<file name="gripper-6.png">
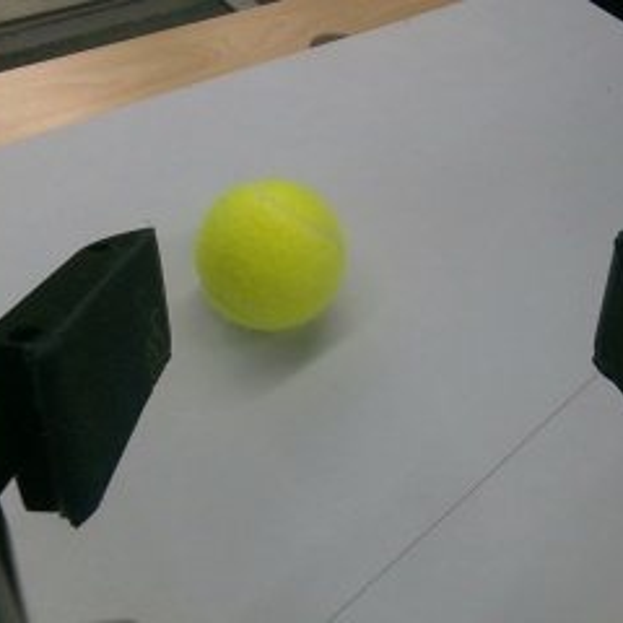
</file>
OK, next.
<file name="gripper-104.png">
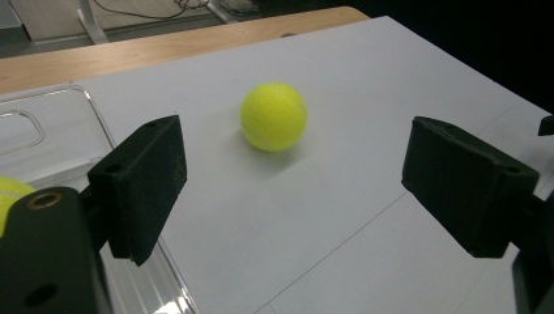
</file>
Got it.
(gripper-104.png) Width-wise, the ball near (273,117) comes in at 61 mm.
